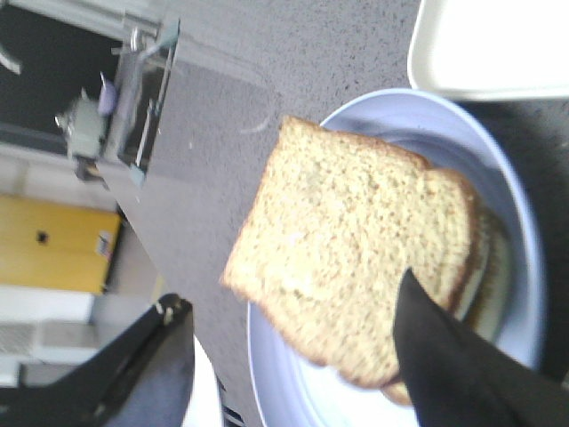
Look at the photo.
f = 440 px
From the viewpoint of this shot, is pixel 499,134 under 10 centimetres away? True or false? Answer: False.
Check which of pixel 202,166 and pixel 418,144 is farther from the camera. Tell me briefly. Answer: That would be pixel 202,166.
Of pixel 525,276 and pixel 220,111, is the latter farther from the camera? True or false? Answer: True.
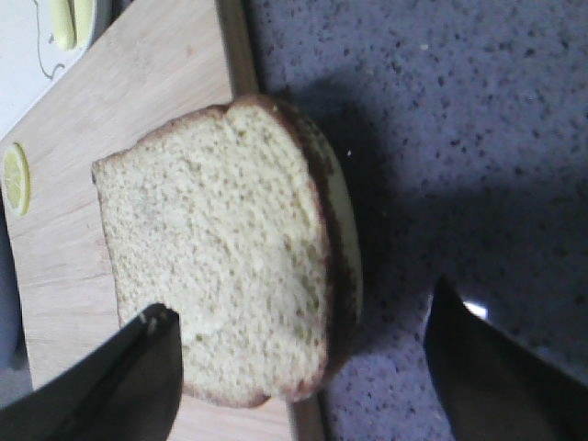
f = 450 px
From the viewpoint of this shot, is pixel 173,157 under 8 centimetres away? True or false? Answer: False.
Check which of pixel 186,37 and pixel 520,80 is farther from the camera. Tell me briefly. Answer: That would be pixel 186,37.
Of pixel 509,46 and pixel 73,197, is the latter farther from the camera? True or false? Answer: True.
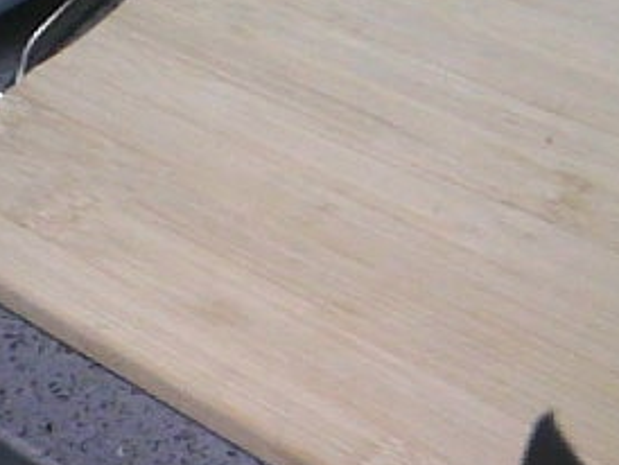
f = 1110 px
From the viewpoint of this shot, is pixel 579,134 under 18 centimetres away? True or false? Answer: False.
